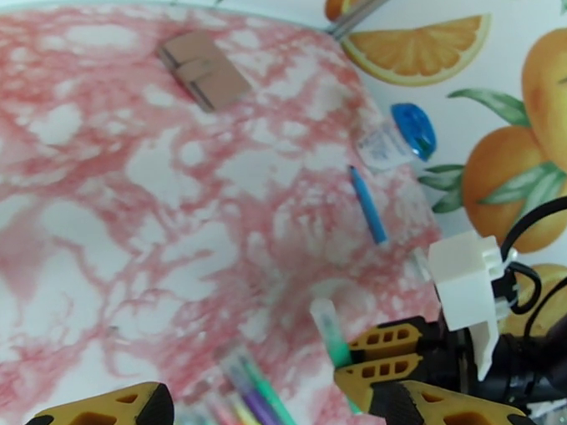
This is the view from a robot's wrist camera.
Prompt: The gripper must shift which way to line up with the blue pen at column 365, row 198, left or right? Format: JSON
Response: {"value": "right"}

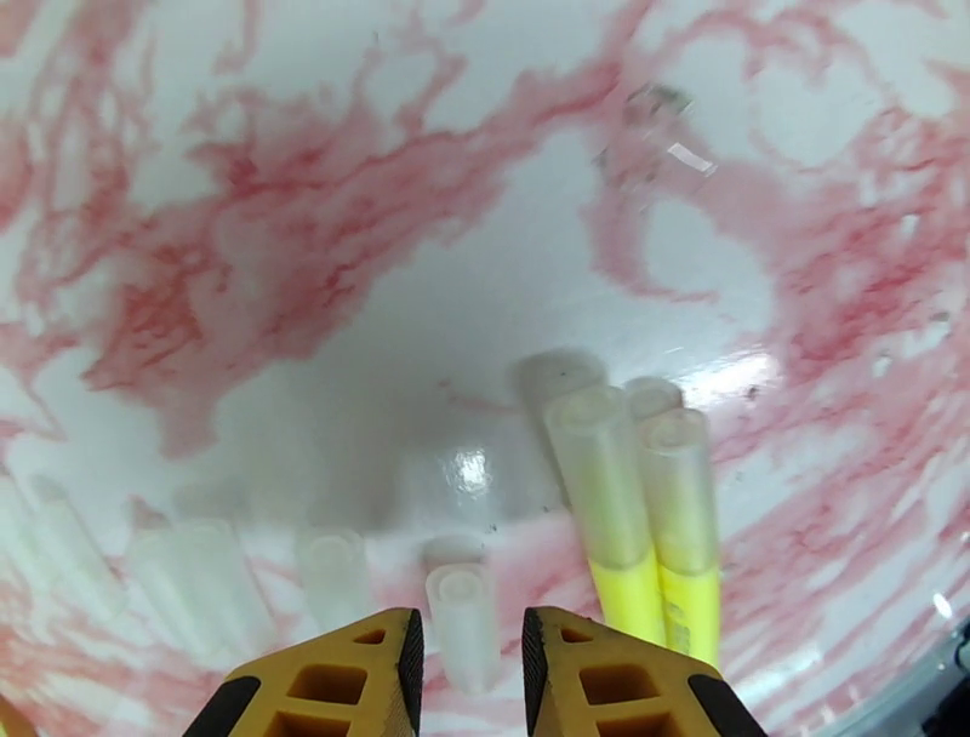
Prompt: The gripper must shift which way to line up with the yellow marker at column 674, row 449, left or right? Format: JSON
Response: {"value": "right"}

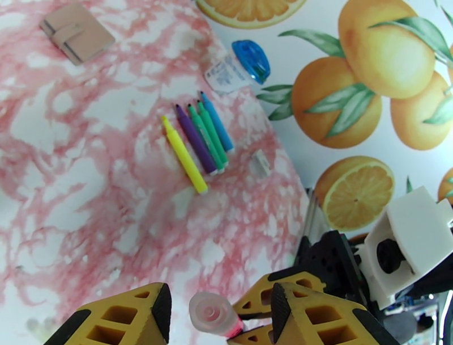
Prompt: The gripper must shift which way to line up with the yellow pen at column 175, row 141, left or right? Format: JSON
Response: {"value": "left"}

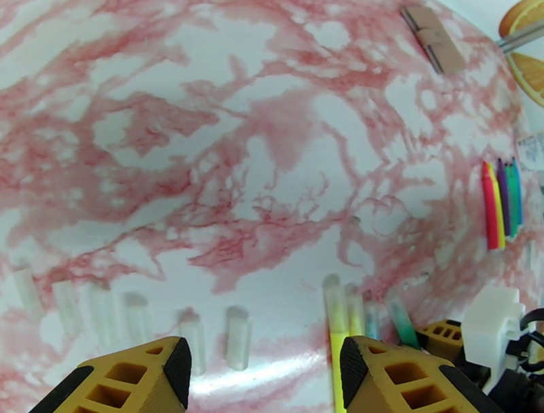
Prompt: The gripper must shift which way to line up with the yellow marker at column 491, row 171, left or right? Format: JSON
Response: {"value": "right"}

